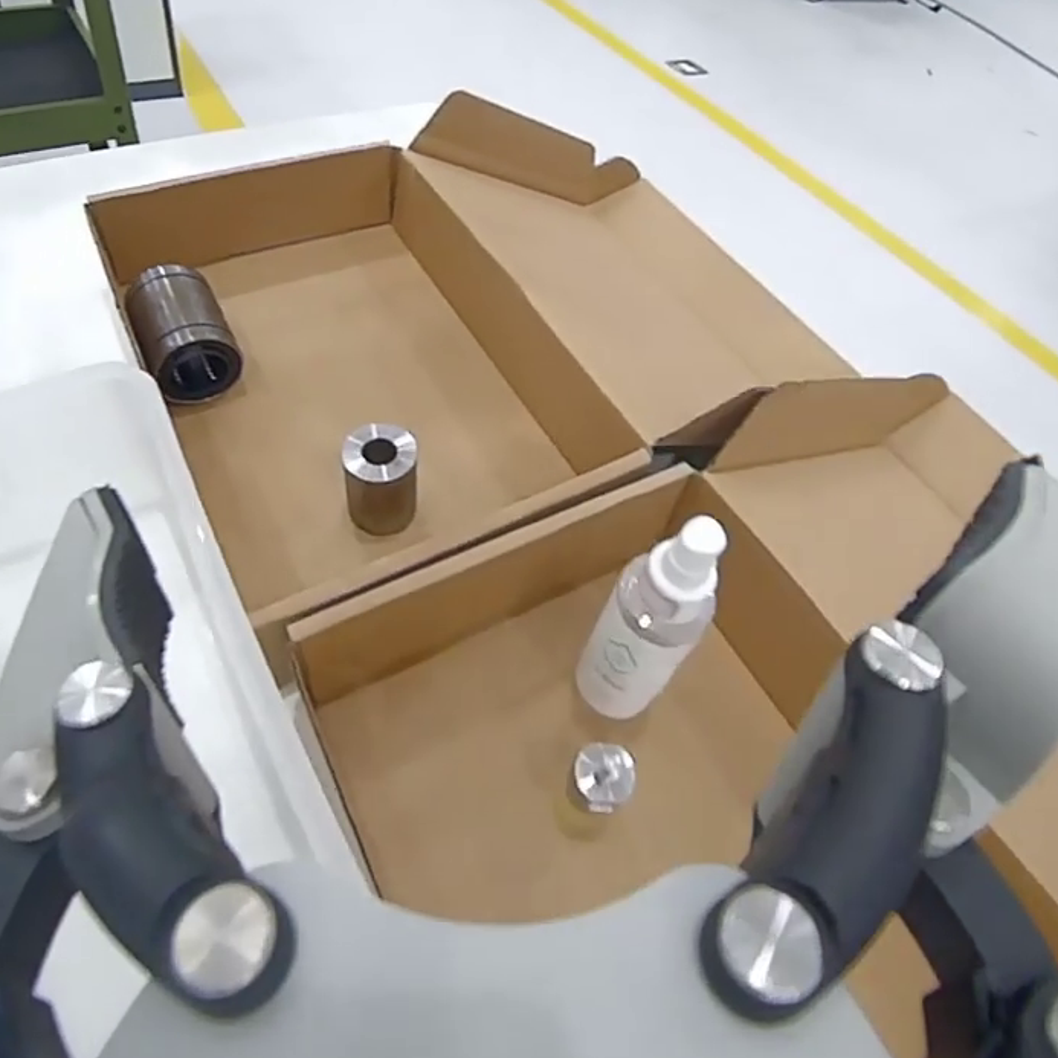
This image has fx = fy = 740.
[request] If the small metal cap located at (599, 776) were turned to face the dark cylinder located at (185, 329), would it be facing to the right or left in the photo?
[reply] Left.
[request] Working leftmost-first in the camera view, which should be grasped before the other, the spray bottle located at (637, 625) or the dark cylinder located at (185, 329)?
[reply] The dark cylinder.
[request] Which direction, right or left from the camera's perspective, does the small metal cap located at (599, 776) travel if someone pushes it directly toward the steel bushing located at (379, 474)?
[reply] Left.
